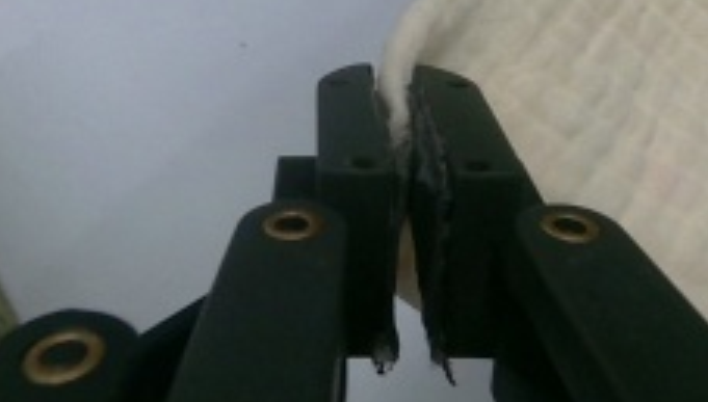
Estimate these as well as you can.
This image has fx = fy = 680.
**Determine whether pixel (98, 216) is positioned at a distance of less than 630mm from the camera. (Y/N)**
Y

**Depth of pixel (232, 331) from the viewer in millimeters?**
62mm

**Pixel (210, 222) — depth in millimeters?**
263mm

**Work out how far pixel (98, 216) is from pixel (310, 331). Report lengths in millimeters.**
227mm

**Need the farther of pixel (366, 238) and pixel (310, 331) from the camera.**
Pixel (366, 238)

